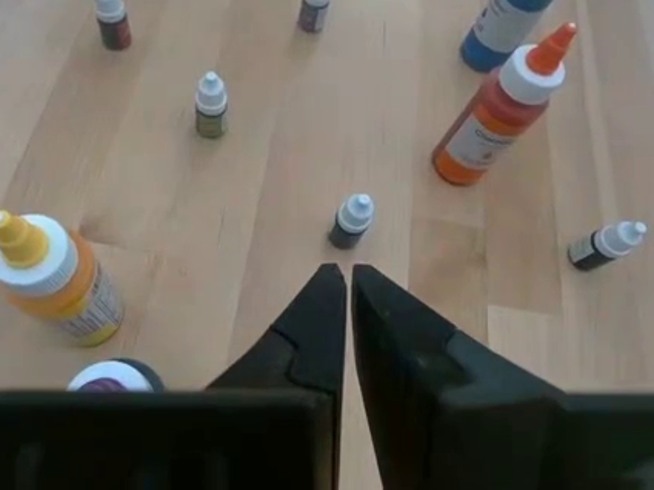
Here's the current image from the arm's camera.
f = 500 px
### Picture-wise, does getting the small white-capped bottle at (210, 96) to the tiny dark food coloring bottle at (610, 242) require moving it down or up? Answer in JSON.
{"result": "down"}

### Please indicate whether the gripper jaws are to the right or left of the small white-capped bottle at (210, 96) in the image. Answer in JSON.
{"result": "right"}

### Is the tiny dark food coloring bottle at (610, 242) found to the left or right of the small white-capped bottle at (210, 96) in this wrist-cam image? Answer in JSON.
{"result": "right"}

